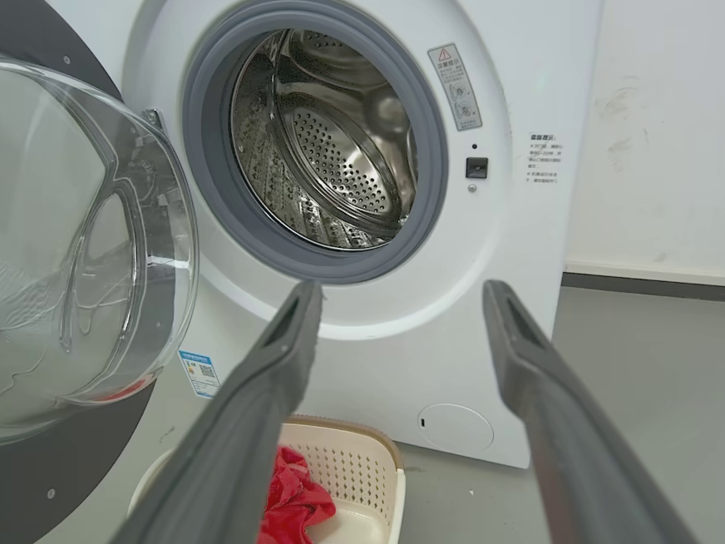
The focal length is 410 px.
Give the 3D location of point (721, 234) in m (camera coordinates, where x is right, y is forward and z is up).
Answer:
(0.807, 0.855, 0.086)

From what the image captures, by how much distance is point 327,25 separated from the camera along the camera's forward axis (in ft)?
1.302

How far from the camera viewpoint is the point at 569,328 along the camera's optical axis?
91.3 cm

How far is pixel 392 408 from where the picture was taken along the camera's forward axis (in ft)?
2.058

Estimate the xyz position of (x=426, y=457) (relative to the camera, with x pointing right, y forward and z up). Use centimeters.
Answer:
(10.5, 67.5, -30.6)

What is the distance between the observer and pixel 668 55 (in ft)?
2.435

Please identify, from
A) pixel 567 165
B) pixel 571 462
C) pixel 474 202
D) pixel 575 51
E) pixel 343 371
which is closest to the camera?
pixel 571 462

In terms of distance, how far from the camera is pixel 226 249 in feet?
1.994

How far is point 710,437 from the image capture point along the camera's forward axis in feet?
2.085

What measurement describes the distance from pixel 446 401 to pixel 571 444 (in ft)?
1.784

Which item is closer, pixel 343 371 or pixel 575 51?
pixel 575 51

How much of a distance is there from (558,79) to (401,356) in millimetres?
378

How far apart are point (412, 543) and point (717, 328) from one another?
81.0cm

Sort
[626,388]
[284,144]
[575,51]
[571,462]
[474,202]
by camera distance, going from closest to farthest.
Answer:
1. [571,462]
2. [575,51]
3. [474,202]
4. [626,388]
5. [284,144]

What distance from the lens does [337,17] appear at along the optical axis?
39.4 centimetres

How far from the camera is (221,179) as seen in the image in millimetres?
577

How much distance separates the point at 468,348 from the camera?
20.44 inches

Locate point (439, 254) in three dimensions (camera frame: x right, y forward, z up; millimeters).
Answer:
(91, 487, 22)

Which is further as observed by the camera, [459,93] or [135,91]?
[135,91]

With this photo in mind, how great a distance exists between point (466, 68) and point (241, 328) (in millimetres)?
482

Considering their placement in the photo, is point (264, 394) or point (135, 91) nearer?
point (264, 394)

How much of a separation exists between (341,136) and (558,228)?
0.556 metres

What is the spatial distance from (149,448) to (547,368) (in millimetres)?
845
